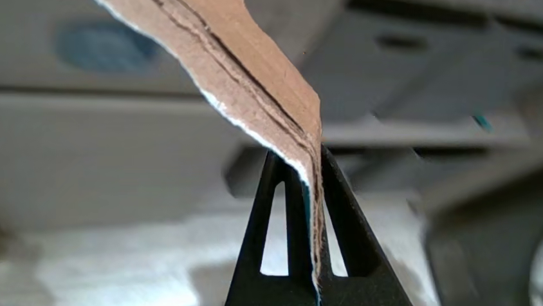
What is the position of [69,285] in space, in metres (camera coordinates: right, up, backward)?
(-0.464, -0.301, -0.926)

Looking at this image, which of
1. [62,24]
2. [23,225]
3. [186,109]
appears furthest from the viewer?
[23,225]

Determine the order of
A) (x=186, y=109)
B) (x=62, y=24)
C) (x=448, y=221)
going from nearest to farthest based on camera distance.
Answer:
(x=62, y=24) < (x=186, y=109) < (x=448, y=221)

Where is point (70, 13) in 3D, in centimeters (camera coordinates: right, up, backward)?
(-18.1, 12.4, -37.2)

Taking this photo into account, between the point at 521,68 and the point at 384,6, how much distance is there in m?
0.352

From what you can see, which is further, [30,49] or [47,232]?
[47,232]

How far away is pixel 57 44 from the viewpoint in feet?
1.361

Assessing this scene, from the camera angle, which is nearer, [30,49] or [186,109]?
[30,49]

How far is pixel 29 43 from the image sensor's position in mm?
405

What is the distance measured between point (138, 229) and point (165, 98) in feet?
1.893

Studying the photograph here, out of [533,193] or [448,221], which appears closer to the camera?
[533,193]

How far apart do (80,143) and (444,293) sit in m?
1.110

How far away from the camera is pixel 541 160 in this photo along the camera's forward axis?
991mm

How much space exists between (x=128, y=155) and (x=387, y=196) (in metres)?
0.879

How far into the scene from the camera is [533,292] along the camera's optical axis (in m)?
0.992

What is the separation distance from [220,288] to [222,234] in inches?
5.45

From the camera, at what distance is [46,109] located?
19.72 inches

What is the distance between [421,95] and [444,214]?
0.665 meters

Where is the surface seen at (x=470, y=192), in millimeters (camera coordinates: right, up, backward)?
(549, -112, -1174)

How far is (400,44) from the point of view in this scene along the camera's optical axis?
559 mm

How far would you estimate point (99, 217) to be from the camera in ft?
3.046

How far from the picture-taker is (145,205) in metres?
0.905

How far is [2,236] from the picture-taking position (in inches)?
36.10
